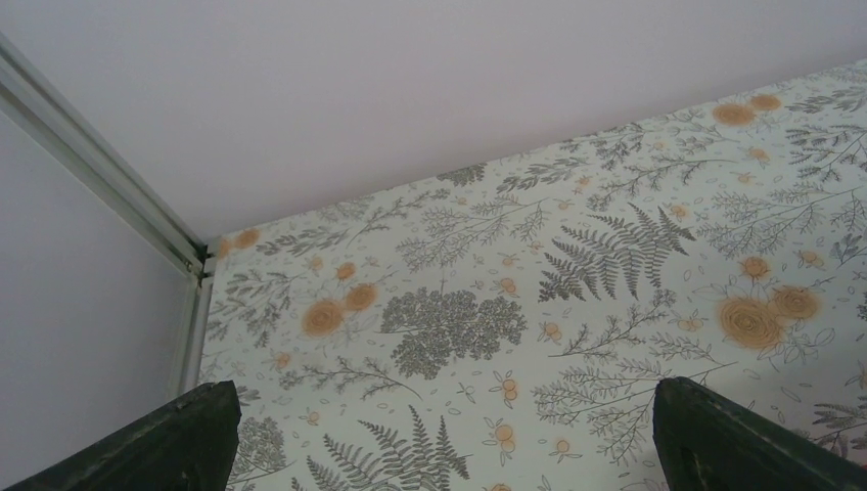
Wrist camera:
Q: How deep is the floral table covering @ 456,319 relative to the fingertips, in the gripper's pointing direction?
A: About 26.0 cm.
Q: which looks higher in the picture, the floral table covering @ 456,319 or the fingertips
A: The floral table covering @ 456,319.
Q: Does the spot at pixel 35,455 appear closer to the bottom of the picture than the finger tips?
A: Yes.
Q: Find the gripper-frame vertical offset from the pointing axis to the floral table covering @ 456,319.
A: Down: 15.7 cm.
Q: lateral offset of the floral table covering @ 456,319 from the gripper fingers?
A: Right: 1.4 cm.
